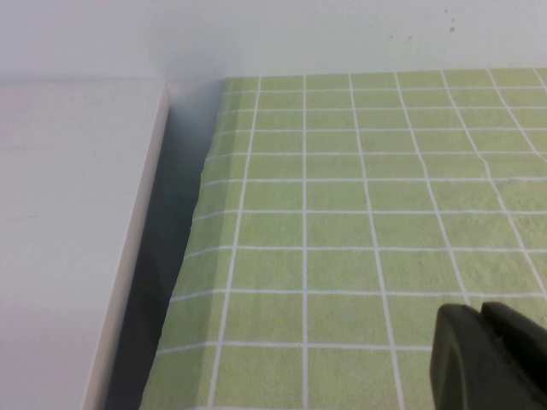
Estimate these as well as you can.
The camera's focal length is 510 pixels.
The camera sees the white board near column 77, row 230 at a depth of 402 millimetres.
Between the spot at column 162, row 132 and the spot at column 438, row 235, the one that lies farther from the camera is the spot at column 162, row 132.
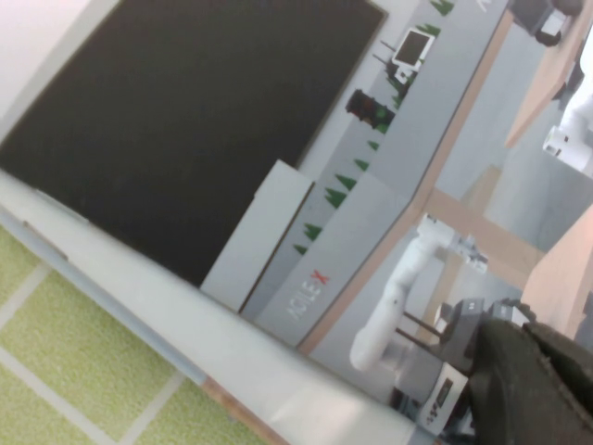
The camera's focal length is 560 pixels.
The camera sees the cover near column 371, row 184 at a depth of 152 millimetres.
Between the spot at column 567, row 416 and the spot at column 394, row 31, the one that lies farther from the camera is the spot at column 394, row 31.
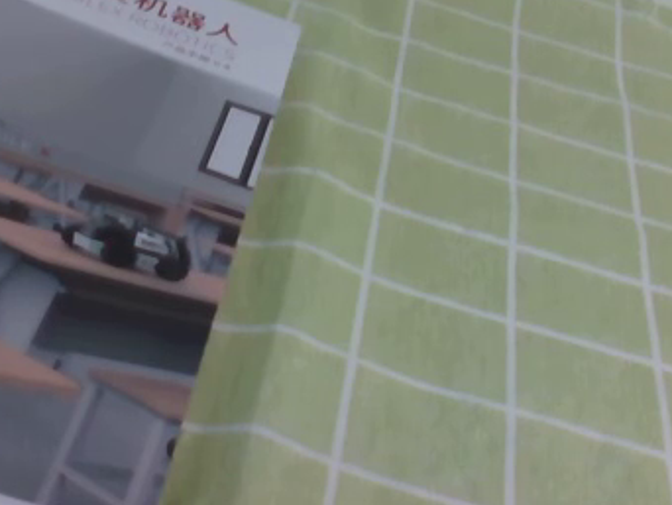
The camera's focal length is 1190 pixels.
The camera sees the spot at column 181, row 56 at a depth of 419 millimetres.
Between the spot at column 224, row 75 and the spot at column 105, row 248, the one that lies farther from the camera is the spot at column 224, row 75.
